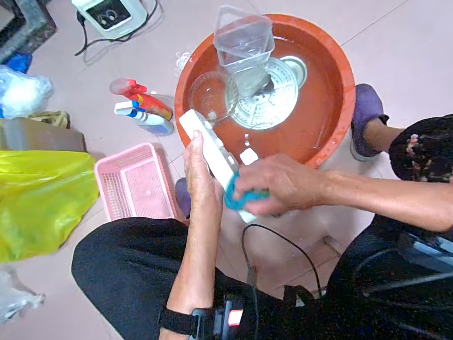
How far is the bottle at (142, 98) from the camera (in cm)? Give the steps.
Edges: (113, 81), (173, 115)
True size ≈ 22.6 cm
Size in the image = √((173 − 113)² + (115 − 81)²) = 69 px
Focal length ≈ 190 px
Depth = focal length × true size ÷ size in the image = 190 × 22.6 ÷ 69 = 62.2 cm
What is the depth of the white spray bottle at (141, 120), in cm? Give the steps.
Edges: (116, 103), (172, 133)
True size ≈ 21.5 cm
Size in the image = √((172 − 116)² + (133 − 103)²) = 64 px
Depth = focal length × true size ÷ size in the image = 190 × 21.5 ÷ 64 = 63.8 cm
